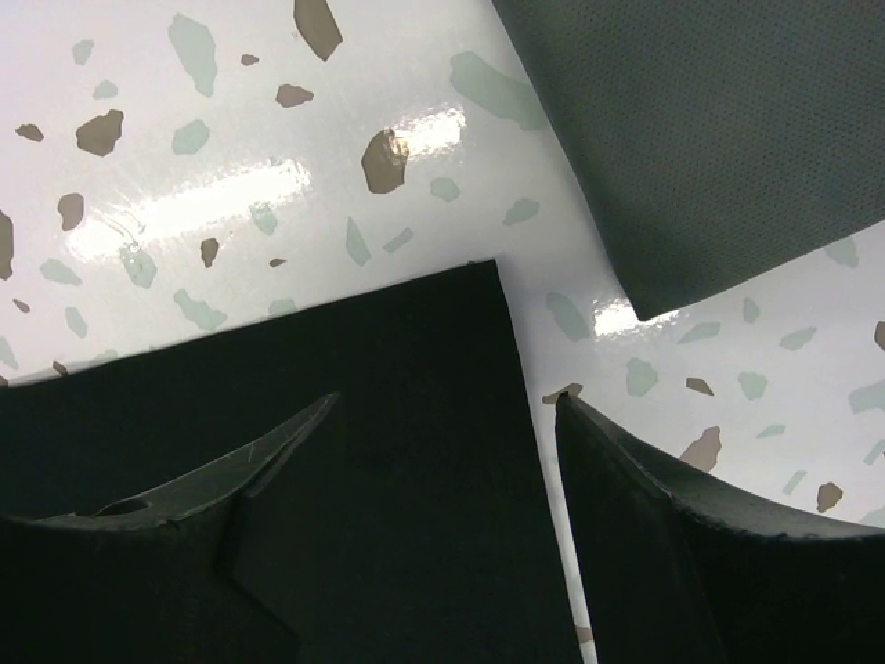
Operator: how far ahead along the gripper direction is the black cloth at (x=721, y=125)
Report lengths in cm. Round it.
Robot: 4
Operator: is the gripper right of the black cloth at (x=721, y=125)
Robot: No.
